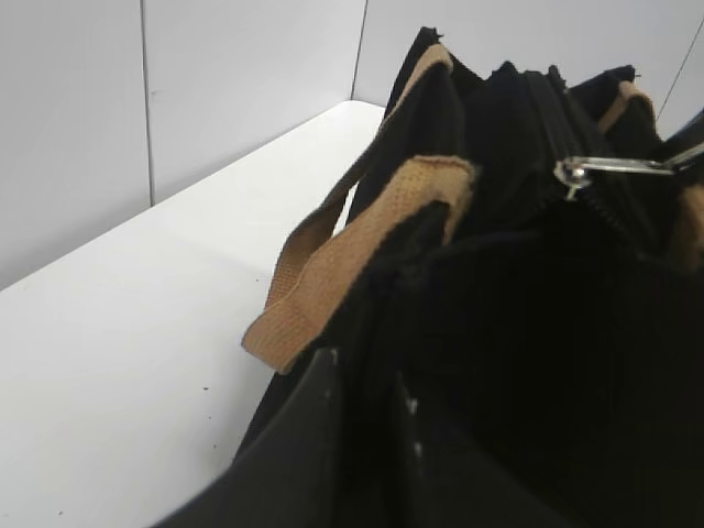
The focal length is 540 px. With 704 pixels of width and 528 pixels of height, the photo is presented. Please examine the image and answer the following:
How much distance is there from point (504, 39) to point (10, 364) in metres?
0.819

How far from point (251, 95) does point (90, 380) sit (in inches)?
17.60

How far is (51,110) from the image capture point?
449 mm

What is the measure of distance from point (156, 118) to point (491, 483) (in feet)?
1.873

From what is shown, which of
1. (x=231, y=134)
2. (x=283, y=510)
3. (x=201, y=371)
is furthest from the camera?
(x=231, y=134)

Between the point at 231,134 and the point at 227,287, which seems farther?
the point at 231,134

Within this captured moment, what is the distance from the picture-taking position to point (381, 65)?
0.971m

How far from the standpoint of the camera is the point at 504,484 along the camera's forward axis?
70 millimetres

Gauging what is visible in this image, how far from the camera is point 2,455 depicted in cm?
31.4

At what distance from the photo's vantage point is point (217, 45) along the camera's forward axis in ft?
2.008

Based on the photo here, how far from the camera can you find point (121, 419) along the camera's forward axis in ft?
1.151

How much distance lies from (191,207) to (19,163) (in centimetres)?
16.7

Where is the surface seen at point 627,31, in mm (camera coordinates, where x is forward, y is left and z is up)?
(825, -412, 329)

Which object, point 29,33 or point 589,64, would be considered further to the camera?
point 589,64

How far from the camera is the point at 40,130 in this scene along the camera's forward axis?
447mm

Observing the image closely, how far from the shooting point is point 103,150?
51.7cm

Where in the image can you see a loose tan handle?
(330, 270)

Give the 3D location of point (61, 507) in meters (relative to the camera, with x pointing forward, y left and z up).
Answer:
(0.298, 0.162, -0.142)
